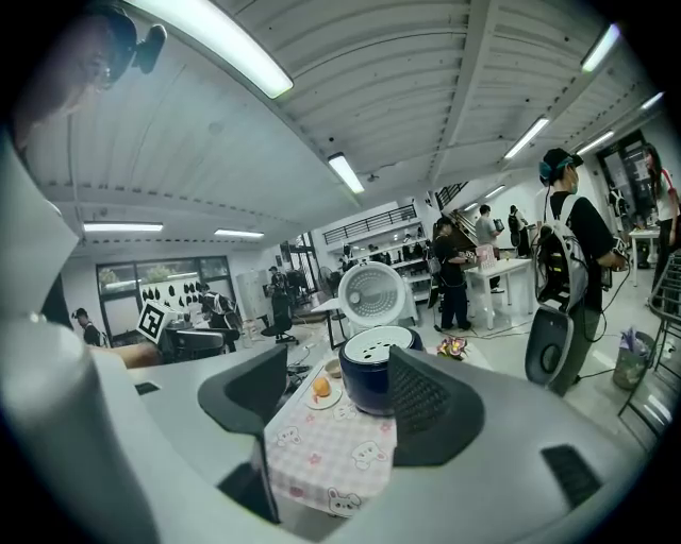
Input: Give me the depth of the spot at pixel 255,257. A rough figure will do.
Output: ~484 centimetres
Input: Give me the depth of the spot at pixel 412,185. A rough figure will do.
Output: ~352 centimetres
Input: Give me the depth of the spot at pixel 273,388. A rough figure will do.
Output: ~7 centimetres
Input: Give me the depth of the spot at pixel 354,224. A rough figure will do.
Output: ~420 centimetres
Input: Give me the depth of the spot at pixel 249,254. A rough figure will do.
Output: ~474 centimetres
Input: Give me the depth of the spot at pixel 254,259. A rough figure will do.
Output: ~480 centimetres
